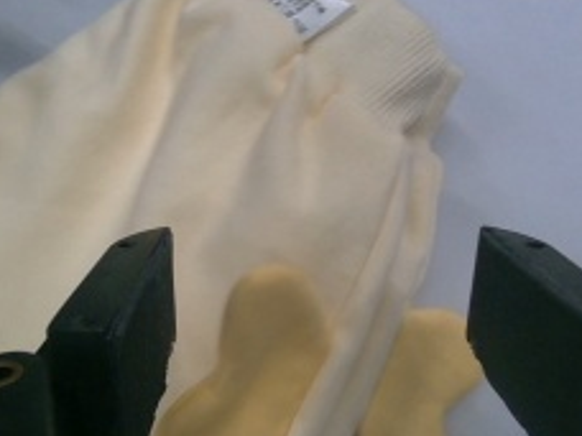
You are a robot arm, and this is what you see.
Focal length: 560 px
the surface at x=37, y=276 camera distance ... 16.1 centimetres
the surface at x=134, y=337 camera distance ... 7.1 centimetres
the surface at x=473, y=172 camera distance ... 17.4 centimetres
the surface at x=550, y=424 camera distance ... 7.8 centimetres
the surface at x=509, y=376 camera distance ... 8.7 centimetres
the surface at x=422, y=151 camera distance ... 16.9 centimetres
